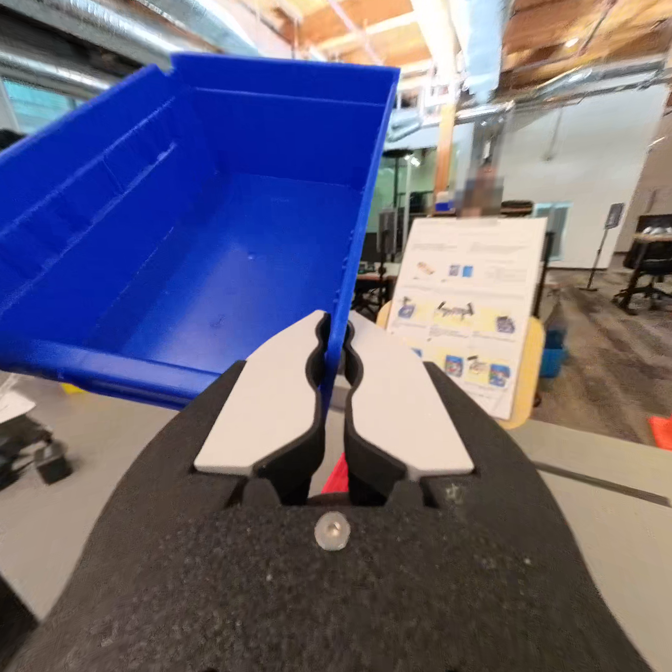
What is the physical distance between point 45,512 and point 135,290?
627mm

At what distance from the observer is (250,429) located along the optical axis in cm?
7.1

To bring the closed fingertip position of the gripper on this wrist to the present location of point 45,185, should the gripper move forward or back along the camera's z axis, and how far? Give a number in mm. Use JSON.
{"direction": "forward", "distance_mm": 38}

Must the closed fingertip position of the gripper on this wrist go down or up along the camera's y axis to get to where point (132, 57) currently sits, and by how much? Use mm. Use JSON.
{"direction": "up", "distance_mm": 2809}

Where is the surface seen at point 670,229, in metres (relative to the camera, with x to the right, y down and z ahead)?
(3.768, -1.204, 3.174)

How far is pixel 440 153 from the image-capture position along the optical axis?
14.260 feet

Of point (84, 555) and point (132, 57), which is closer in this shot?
point (84, 555)

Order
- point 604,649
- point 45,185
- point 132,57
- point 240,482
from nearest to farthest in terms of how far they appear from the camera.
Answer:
point 604,649
point 240,482
point 45,185
point 132,57

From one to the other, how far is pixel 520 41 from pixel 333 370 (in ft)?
18.562

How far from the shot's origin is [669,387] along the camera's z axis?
77.67 inches

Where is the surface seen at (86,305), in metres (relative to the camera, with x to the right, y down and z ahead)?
(-0.186, -0.023, 0.210)

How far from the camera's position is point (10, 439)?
0.690 metres

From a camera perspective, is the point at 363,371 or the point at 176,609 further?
the point at 363,371

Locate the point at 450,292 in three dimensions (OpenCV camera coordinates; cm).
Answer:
(25.9, -9.9, 63.8)

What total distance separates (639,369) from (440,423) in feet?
10.486

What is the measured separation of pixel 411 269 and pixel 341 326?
62.1 centimetres

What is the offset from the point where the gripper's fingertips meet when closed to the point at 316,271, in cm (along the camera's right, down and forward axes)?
(-1.7, -4.9, 11.0)

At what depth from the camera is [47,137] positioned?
178mm

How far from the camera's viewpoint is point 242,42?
2.877 m

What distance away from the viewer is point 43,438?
0.756 m

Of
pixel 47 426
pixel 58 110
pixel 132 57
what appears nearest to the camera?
pixel 47 426

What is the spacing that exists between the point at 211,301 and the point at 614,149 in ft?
24.025

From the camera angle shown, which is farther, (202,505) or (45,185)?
(45,185)

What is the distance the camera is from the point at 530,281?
0.580 metres

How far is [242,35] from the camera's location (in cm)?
279.6

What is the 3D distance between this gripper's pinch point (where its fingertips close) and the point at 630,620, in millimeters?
599

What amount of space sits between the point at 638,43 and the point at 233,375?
6.413 meters
